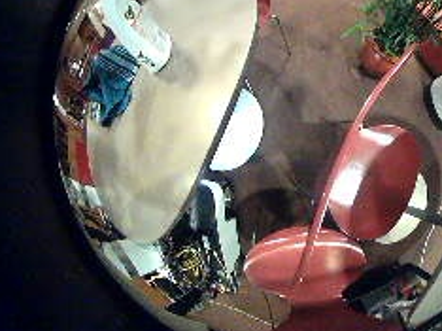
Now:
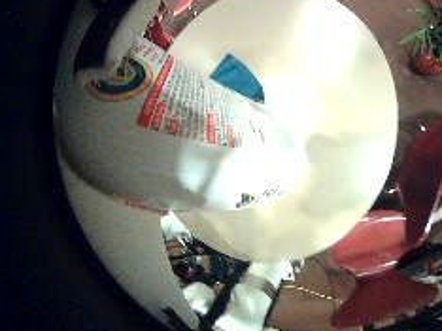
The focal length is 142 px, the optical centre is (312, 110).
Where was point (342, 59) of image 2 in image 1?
[214, 14]
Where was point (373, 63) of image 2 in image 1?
[240, 12]
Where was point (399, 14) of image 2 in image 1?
[354, 20]
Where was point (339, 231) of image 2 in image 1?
[165, 207]
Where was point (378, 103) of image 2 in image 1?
[226, 45]
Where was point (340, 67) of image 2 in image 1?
[209, 20]
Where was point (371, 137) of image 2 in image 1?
[204, 81]
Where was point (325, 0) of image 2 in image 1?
out of view
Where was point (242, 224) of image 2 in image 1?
out of view
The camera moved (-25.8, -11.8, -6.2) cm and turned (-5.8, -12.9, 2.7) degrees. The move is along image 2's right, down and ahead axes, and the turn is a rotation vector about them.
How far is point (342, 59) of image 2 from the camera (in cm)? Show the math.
Same point in image 1: (214, 14)
Lens distortion: too large to triangulate
Estimated depth ≈ 33.6 cm
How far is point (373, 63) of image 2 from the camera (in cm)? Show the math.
Same point in image 1: (240, 12)
Lens distortion: too large to triangulate
Estimated depth ≈ 32.1 cm
